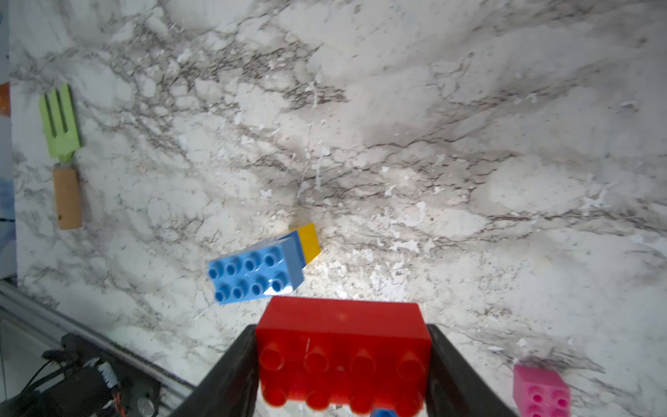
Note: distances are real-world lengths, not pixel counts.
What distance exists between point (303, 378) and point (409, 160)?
0.593ft

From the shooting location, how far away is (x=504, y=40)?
0.186m

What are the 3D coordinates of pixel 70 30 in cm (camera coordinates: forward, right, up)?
(31.6, -36.0, 22.4)

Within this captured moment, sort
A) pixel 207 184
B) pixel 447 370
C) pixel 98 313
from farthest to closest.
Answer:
pixel 98 313 → pixel 207 184 → pixel 447 370

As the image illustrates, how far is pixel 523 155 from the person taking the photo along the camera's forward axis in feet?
0.625

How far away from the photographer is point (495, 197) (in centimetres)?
19.9

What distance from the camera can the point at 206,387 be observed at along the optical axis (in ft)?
0.215

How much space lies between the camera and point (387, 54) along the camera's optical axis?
21.1cm

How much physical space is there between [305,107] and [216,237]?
0.589 ft

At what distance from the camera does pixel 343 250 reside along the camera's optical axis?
0.242 m

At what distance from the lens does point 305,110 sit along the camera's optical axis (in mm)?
237

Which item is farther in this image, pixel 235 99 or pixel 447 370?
pixel 235 99

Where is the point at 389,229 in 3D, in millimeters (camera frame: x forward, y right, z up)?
(227, 53, -21)

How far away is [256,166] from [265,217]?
2.12 inches

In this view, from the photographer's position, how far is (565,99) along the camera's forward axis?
0.179m

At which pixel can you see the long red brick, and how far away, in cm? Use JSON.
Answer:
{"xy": [340, 321], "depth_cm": 9.2}

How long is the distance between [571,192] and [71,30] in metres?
0.599

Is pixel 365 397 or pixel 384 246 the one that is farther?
pixel 384 246
